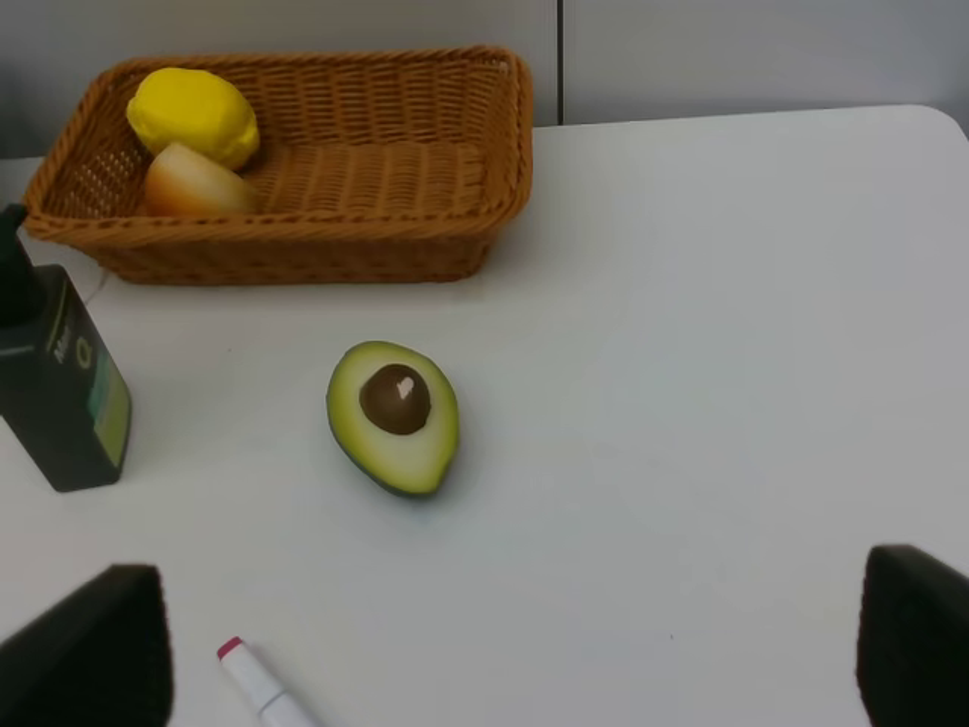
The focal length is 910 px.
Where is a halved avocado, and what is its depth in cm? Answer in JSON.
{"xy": [395, 417], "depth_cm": 44.1}
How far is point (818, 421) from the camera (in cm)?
47.4
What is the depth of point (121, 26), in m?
0.659
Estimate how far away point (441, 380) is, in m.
0.462
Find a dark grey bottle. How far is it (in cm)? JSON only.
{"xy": [61, 386], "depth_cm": 41.8}
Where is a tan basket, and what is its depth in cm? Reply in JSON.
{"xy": [305, 250], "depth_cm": 53.4}
